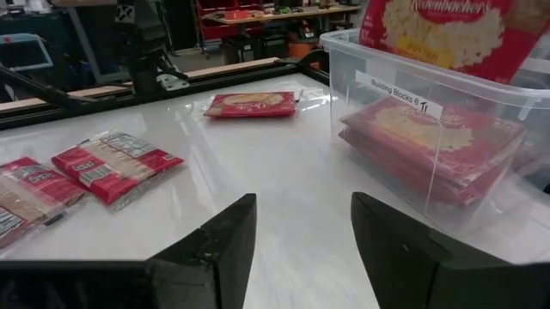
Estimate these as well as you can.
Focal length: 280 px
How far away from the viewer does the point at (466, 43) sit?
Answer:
22.9cm
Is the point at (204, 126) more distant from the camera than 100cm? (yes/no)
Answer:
No
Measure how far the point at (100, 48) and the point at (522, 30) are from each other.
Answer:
264.2cm
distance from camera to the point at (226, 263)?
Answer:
6.4cm
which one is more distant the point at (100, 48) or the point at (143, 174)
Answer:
The point at (100, 48)
